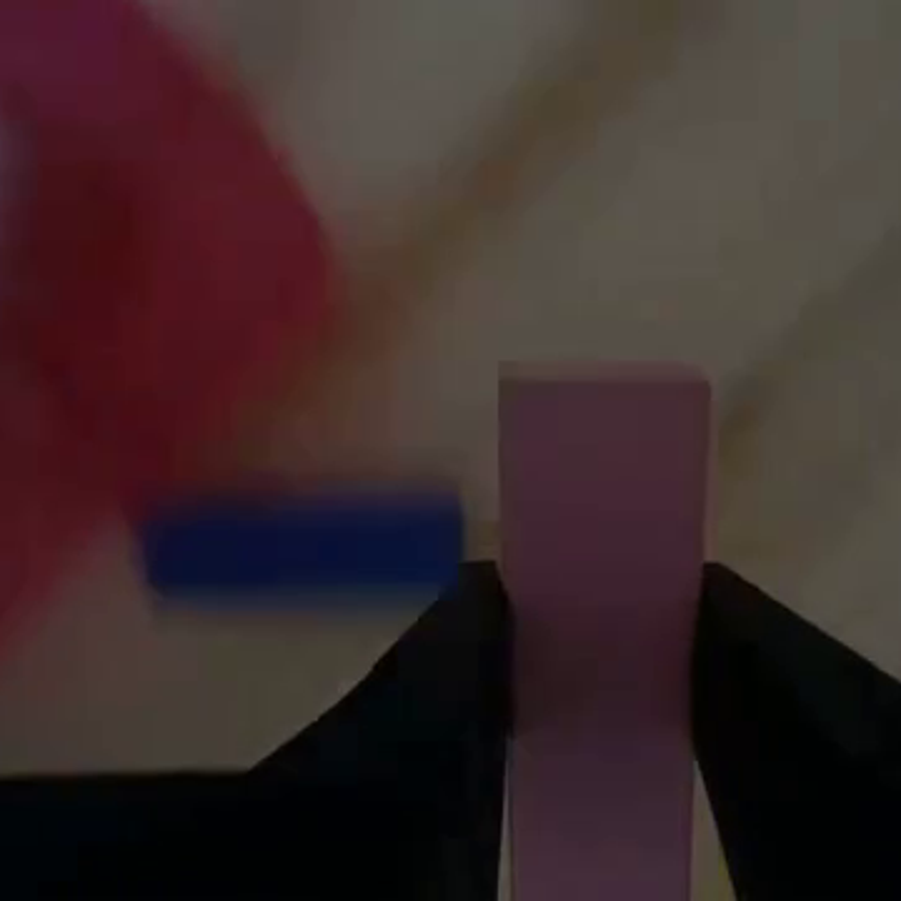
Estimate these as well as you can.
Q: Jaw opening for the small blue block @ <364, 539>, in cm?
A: 2.3 centimeters
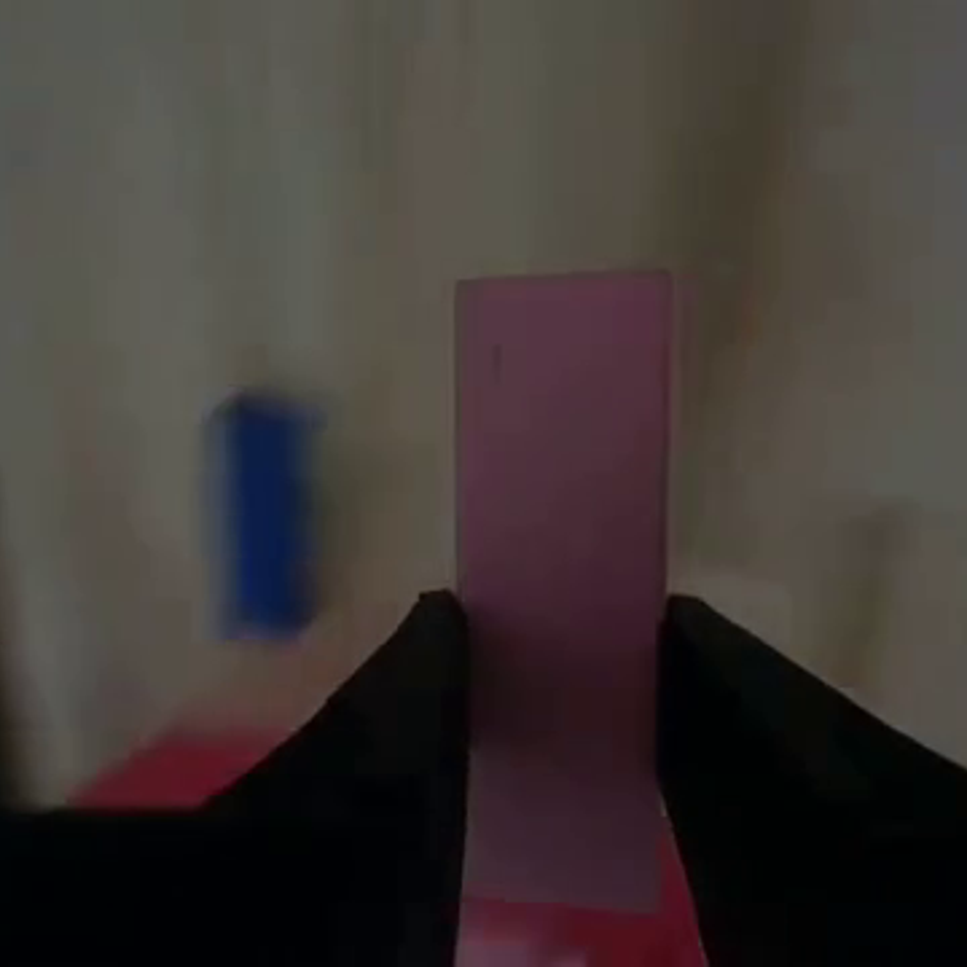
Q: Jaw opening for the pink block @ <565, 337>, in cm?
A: 2.3 centimeters
